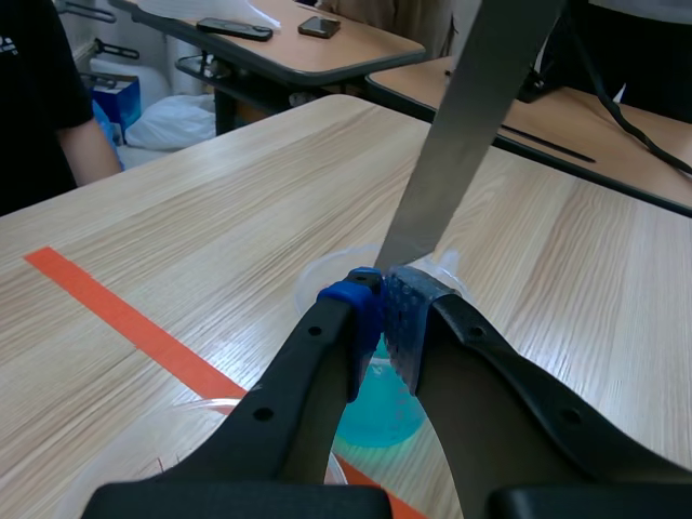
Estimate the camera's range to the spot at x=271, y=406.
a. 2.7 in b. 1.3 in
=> a
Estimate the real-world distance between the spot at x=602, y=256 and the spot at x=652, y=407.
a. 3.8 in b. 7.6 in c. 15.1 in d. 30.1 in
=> b
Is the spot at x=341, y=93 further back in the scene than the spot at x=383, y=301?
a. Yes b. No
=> a
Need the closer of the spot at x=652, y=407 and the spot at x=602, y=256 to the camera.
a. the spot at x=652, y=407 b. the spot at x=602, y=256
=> a
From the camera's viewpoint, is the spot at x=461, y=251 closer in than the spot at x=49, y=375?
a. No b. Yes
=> a
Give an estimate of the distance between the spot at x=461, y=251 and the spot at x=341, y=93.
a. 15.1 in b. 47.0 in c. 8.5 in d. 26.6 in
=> d
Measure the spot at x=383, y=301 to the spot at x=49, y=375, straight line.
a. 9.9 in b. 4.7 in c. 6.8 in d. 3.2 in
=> a
